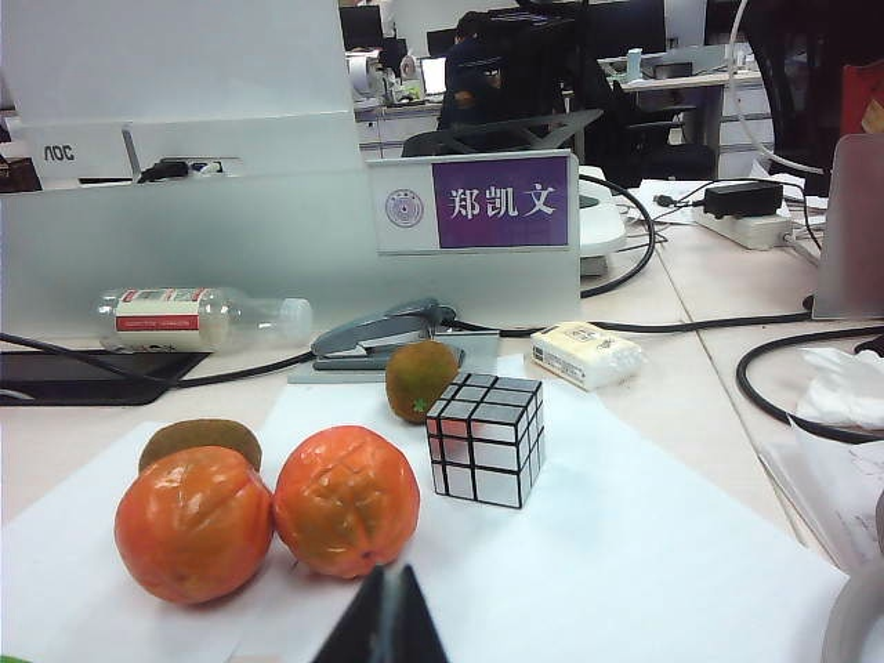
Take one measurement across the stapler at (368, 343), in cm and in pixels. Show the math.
True span ≈ 13.9 cm
Opposite edges: (314, 362), (453, 316)
Apparent span = √((453 - 314)² + (362 - 316)²) = 146 px
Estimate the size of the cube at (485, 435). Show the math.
True span ≈ 7.8 cm
Opposite edges: (478, 500), (492, 375)
Apparent span = √((492 - 478)² + (500 - 375)²) = 126 px
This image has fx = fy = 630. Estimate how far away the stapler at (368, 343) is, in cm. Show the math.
Distance from the camera = focal length × true span / apparent span = 630 × 13.9 / 146 = 60.0 cm
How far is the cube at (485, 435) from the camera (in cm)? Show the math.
Distance from the camera = focal length × true span / apparent span = 630 × 7.8 / 126 = 39.0 cm
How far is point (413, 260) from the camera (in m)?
0.60
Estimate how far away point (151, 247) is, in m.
0.65
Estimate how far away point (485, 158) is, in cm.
55.0
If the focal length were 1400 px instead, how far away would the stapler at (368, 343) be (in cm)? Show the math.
Distance from the camera = focal length × true span / apparent span = 1400 × 13.9 / 146 = 133.3 cm
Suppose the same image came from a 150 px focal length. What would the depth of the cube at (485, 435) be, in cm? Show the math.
Distance from the camera = focal length × true span / apparent span = 150 × 7.8 / 126 = 9.3 cm
